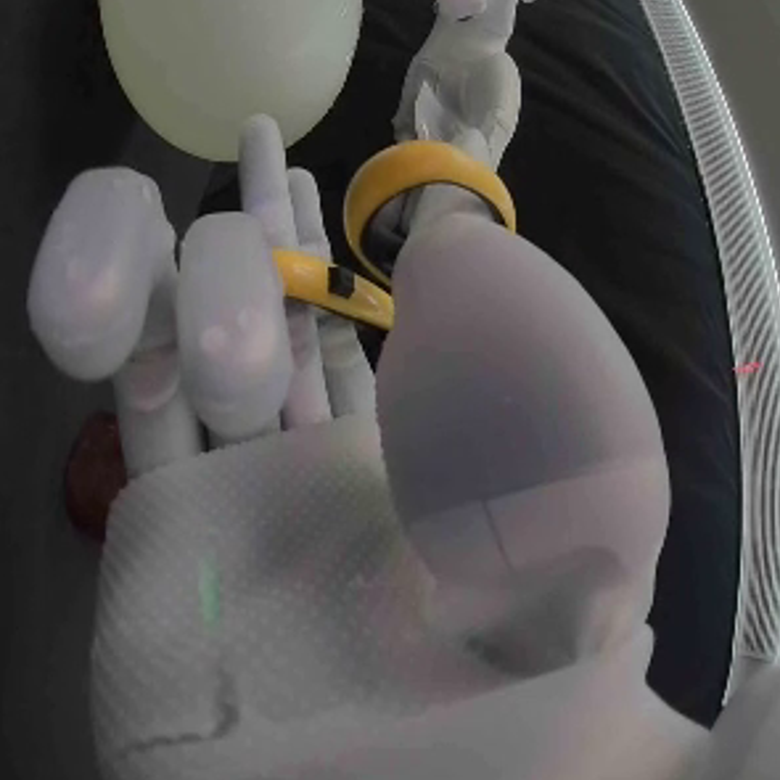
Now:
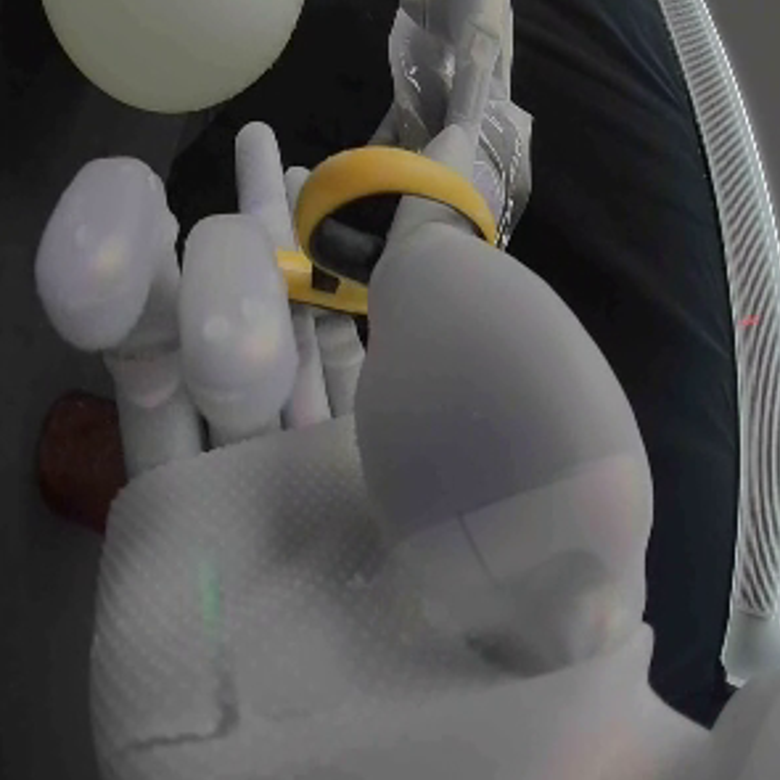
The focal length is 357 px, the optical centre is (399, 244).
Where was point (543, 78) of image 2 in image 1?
[550, 131]
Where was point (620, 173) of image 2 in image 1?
[624, 223]
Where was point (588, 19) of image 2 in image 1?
[594, 73]
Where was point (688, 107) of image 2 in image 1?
[691, 157]
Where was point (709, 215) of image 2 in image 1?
[711, 262]
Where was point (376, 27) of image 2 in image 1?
[390, 78]
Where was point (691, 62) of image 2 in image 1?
[693, 112]
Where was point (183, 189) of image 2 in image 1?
hidden
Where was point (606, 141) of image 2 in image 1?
[611, 193]
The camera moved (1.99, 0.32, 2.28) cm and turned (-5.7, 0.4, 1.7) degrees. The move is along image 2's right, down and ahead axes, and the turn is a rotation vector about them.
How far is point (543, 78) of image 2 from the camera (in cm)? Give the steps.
Same point in image 1: (550, 131)
Lens distortion: too large to triangulate
Depth by eye ≈ 97.5 cm
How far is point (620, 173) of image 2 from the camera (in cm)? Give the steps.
Same point in image 1: (624, 223)
Lens distortion: too large to triangulate
Depth by eye ≈ 97.6 cm
